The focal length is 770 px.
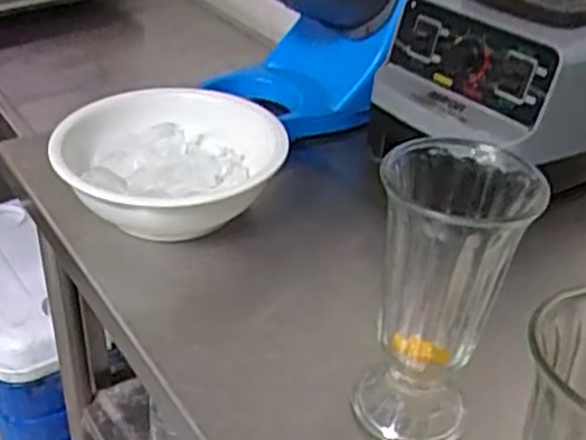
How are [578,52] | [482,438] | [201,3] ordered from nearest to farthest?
[482,438]
[578,52]
[201,3]

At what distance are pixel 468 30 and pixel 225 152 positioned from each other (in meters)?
0.25

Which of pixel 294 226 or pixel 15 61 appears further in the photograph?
pixel 15 61

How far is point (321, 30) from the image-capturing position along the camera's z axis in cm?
98.1

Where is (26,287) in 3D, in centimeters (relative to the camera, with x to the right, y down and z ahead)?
(-41.8, 10.5, 117.6)

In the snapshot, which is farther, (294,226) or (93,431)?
(93,431)

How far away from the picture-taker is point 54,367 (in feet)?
3.56

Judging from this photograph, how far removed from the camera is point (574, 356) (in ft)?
1.21

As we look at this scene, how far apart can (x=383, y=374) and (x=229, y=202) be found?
0.19 m

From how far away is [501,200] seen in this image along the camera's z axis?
450 millimetres

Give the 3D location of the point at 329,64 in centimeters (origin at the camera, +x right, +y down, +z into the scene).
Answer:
(4.4, -19.4, 98.3)

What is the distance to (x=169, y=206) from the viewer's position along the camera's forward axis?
2.017 feet

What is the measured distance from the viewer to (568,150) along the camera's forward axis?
0.75 m

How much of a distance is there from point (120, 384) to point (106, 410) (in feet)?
0.14

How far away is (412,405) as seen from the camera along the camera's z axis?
513mm

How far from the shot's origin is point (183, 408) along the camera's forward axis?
1.725 ft

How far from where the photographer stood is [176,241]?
68.3 centimetres

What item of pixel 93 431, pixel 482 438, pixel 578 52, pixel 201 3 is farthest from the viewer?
pixel 201 3

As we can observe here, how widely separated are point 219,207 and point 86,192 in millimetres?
111

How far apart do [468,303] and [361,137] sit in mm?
433

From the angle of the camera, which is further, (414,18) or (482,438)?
(414,18)

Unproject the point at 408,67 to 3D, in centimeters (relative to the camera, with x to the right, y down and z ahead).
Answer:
(11.3, -15.0, 78.8)

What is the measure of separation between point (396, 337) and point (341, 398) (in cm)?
8.0
